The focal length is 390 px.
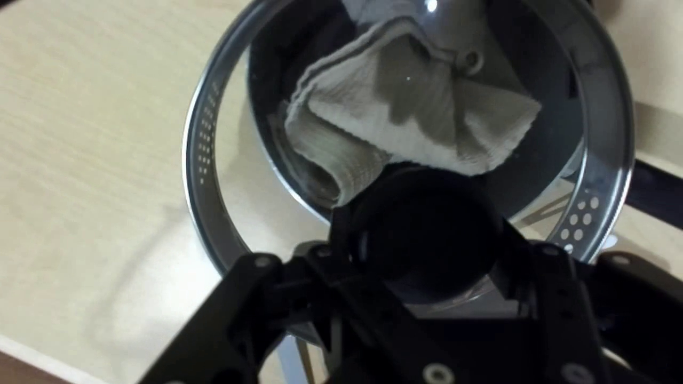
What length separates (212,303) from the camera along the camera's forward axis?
0.322 ft

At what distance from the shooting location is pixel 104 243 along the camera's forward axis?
331mm

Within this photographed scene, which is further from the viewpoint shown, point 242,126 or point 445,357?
point 242,126

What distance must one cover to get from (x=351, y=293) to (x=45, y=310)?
0.367m

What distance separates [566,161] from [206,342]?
0.198m

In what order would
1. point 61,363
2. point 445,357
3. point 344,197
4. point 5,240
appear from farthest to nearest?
point 61,363 → point 5,240 → point 344,197 → point 445,357

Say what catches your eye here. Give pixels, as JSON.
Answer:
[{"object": "pale cloth", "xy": [405, 106]}]

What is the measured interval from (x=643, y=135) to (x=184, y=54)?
0.379 m

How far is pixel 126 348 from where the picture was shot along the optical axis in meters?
0.352

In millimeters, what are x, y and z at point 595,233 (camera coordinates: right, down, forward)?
(121, 19, 189)

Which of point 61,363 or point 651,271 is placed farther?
point 61,363

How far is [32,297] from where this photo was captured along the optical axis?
0.339 metres

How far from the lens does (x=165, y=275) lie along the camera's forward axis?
339 millimetres

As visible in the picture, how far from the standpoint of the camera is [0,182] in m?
0.317

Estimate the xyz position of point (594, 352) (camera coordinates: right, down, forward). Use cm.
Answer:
(4.8, 3.0, 7.5)

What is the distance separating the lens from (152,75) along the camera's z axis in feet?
0.996

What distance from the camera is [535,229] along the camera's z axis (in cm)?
33.7

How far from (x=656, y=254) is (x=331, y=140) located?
33.3cm
